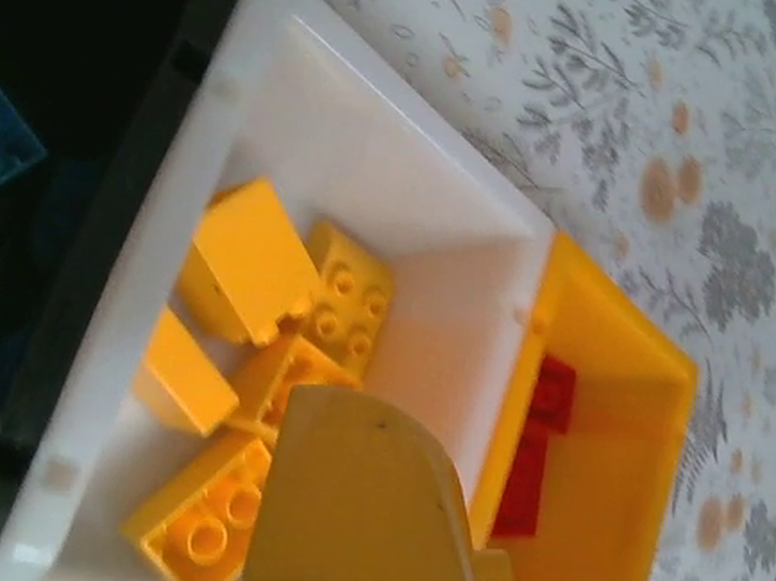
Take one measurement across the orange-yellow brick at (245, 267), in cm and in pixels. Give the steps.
Real size ≈ 4.0 cm
Edges: (184, 300), (298, 240)
Size in the image = √((298 − 184)² + (300 − 240)²) = 129 px
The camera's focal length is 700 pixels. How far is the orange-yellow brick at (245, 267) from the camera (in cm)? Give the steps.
Distance from the camera = focal length × real size / size in the image = 700 × 4.0 / 129 = 21.7 cm
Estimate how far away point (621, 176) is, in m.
0.39
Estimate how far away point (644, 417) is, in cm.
30.7
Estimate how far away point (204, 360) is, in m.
0.20
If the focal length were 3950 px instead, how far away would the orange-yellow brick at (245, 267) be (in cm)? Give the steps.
Distance from the camera = focal length × real size / size in the image = 3950 × 4.0 / 129 = 122.5 cm
